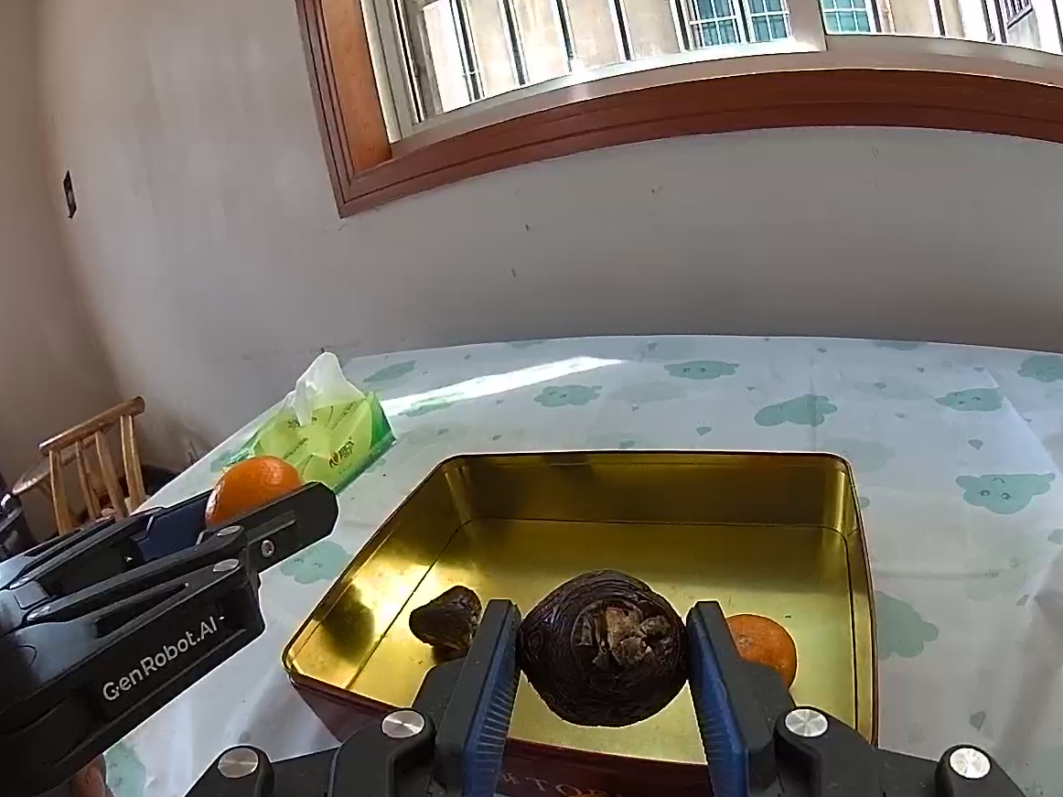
If the gold-lined tin at <826, 492> were pushed to the right in the image, would it end up nearer the photo's centre?
(1) no (2) yes
1
Which of the dark brown wrinkled fruit at <602, 648> or the small mandarin at <759, 645> would a ball rolled straight from the camera at constant speed hit first, if aimed at each in turn?
(1) the dark brown wrinkled fruit (2) the small mandarin
1
